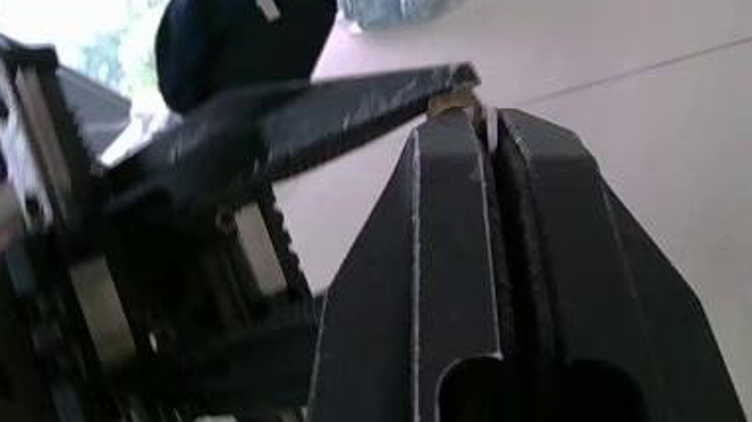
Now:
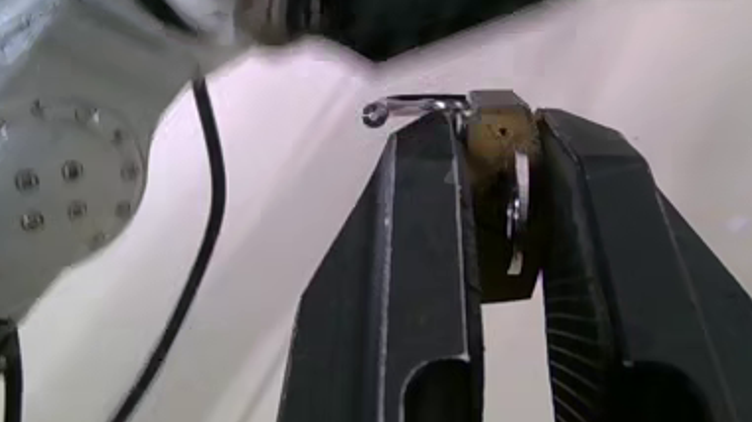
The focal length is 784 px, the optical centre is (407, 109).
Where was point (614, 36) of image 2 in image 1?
[598, 124]
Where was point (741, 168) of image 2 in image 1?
[743, 232]
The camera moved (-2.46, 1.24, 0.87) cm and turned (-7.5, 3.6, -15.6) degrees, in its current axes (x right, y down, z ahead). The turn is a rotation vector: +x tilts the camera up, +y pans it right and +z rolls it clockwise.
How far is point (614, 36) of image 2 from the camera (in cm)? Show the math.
Match in image 1: (598, 124)
Lens distortion: small
Without the rotation = (598, 124) rotated by (7.5, -3.6, 15.6) degrees = (550, 67)
Parallax in x = 550 − 614 = -64 px
Pixels from centre = 550 − 407 = 143 px
Depth = (focal length × move right − pixels from centre × move ahead) ÷ parallax = (784 × (-2.46) − 143 × 0.87) ÷ (-64) = (-1928.64 − 124.41) ÷ (-64) = -2053.05 ÷ (-64) = 32.1 cm
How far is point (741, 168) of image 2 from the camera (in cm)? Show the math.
Match in image 1: (743, 232)
Lens distortion: small
Without the rotation = (743, 232) rotated by (7.5, -3.6, 15.6) degrees = (652, 203)
Parallax in x = 652 − 741 = -89 px
Pixels from centre = 652 − 407 = 245 px
Depth = (focal length × move right − pixels from centre × move ahead) ÷ parallax = (784 × (-2.46) − 245 × 0.87) ÷ (-89) = (-1928.64 − 213.15) ÷ (-89) = -2141.79 ÷ (-89) = 24.1 cm
